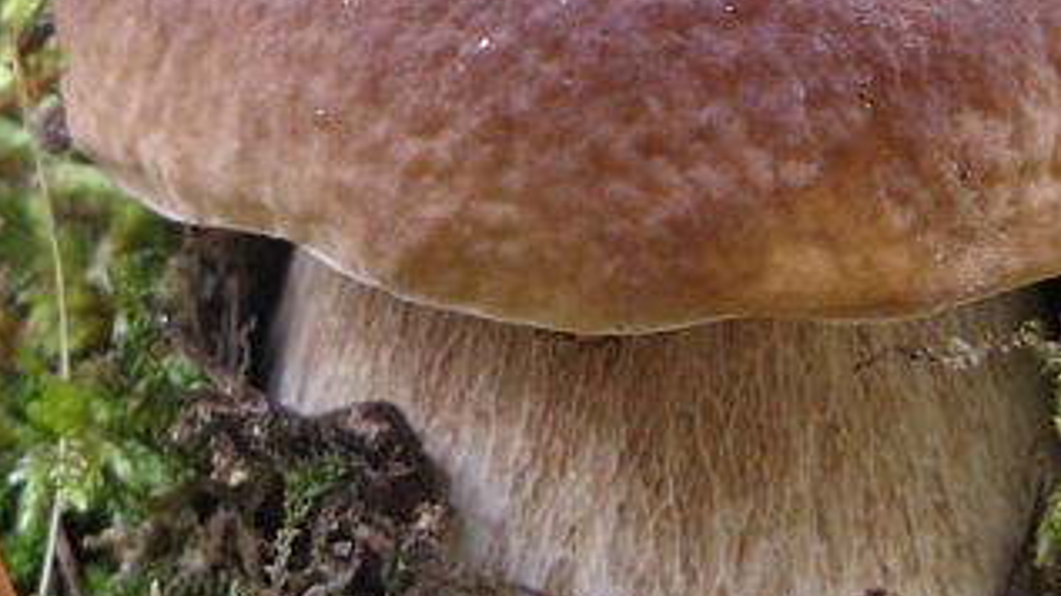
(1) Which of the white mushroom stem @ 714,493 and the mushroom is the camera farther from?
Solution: The white mushroom stem
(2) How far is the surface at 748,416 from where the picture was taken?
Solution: ~6.7 inches
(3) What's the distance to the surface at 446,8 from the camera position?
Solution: ~5.7 inches
